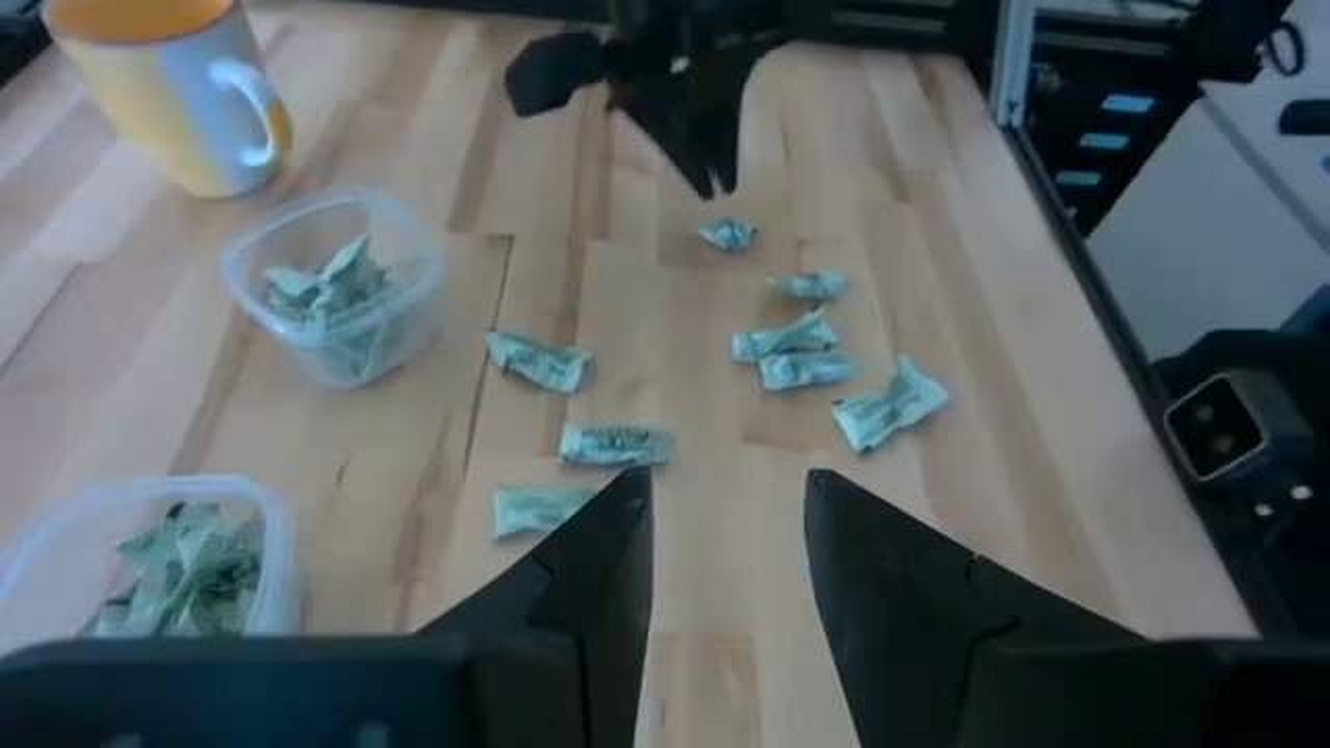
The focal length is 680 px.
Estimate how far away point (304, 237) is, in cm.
35.1
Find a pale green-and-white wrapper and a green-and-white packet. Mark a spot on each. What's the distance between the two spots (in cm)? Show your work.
Pale green-and-white wrapper: pixel (875, 414), depth: about 34.3 cm
Green-and-white packet: pixel (593, 445), depth: about 31.3 cm
Gap across the image: about 14.1 cm
Depth gap = 34.3 - 31.3 = 3.0 cm
Straight-line distance = sqrt(gap across the image^2 + depth gap^2) = sqrt(14.1^2 + 3.0^2) = 14.4 cm
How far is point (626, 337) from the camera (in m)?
0.369
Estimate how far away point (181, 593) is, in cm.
23.0
